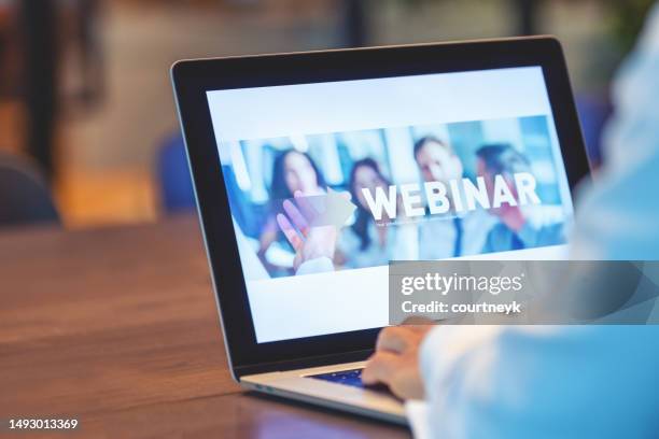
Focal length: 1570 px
How far do you reckon the laptop lid at pixel (386, 170) is from the laptop keyboard at pixel (350, 380) in feet? Tell me briefly. Answer: roughly 0.6 feet
Estimate the camera's range to the laptop keyboard at pixel (350, 380). Report lengths in feet. Tell me briefly. Answer: 3.8 feet, roughly.
Camera-to-laptop lid at pixel (386, 170) range in feet? Tell me briefly. Answer: Close to 4.1 feet.
